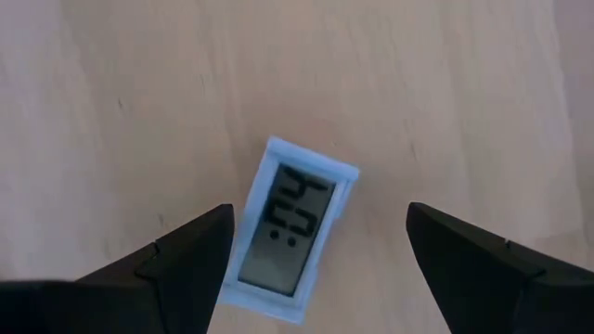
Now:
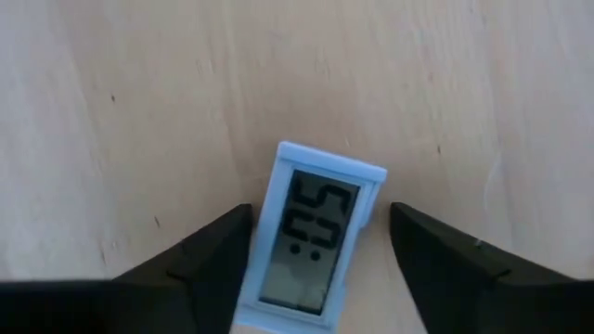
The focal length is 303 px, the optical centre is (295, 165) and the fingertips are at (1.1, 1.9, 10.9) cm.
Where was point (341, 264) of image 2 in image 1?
[314, 251]
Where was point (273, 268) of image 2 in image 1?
[253, 251]
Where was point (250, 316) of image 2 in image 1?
[229, 296]
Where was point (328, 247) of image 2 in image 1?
[304, 235]
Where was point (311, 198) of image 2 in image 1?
[292, 190]
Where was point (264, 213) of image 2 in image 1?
[249, 200]
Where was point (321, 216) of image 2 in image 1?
[299, 207]
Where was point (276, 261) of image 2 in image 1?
[256, 244]
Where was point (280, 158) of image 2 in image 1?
[269, 151]
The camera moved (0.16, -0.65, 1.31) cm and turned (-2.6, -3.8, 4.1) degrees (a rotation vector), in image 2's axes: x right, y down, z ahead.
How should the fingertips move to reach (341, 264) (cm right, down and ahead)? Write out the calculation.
Match in image 1: (314, 251)
Lens distortion: small
Corrected for the turn = (314, 251) rotated by (2.6, 3.8, -4.1) degrees = (340, 235)
Parallax in y = 235 - 264 = -29 px
Pixels from centre = 235 - 165 = 70 px
Depth = (focal length * move down - pixels from centre * move ahead) / parallax = (303 * (-0.65) - 70 * 1.31) / (-29) = (-196.95 - 91.7) / (-29) = -288.65 / (-29) = 10.0 cm
Right of the camera = (x - centre x) * depth / focal length = (341 - 295) * 10.0 / 303 = 1.5 cm
Down from the camera = (y - centre y) * depth / focal length = (264 - 165) * 10.0 / 303 = 3.3 cm
From the fingertips = (right, down, depth) - fingertips = (1.5, 3.3, 10.0) - (1.1, 1.9, 10.9) = (0.4, 1.4, -0.9) cm
Would the fingertips close on that exact spot? maybe
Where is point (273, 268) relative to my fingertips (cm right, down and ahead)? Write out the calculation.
Match in image 1: (253, 251)
Lens distortion: small
Corrected for the turn = (253, 251) rotated by (2.6, 3.8, -4.1) degrees = (279, 238)
Parallax in y = 238 - 268 = -30 px
Pixels from centre = 238 - 165 = 73 px
Depth = (focal length * move down - pixels from centre * move ahead) / parallax = (303 * (-0.65) - 73 * 1.31) / (-30) = (-196.95 - 95.63) / (-30) = -292.58 / (-30) = 9.8 cm
Right of the camera = (x - centre x) * depth / focal length = (273 - 295) * 9.8 / 303 = -0.7 cm
Down from the camera = (y - centre y) * depth / focal length = (268 - 165) * 9.8 / 303 = 3.3 cm
From the fingertips = (right, down, depth) - fingertips = (-0.7, 3.3, 9.8) - (1.1, 1.9, 10.9) = (-1.8, 1.4, -1.1) cm
Would the fingertips close on that exact spot? maybe
